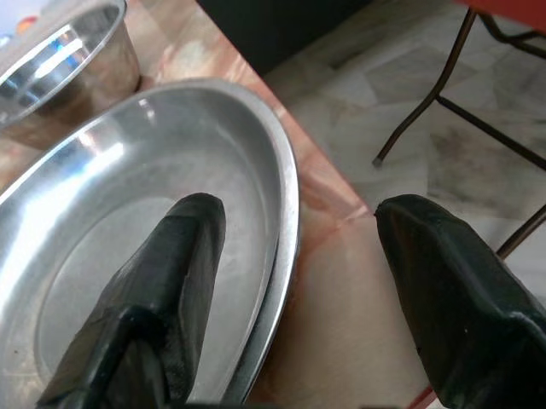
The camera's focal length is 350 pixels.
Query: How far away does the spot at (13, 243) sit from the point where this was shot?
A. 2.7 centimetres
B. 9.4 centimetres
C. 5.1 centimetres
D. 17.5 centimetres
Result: D. 17.5 centimetres
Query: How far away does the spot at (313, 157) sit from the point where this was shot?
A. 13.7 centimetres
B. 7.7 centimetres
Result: A. 13.7 centimetres
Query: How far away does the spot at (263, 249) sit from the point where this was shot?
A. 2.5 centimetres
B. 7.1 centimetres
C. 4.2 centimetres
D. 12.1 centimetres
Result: D. 12.1 centimetres
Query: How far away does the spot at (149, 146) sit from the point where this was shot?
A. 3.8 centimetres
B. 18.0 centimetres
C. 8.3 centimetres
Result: B. 18.0 centimetres
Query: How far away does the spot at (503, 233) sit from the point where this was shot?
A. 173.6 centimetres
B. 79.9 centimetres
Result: B. 79.9 centimetres
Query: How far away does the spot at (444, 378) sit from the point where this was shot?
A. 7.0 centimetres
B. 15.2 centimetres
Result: A. 7.0 centimetres
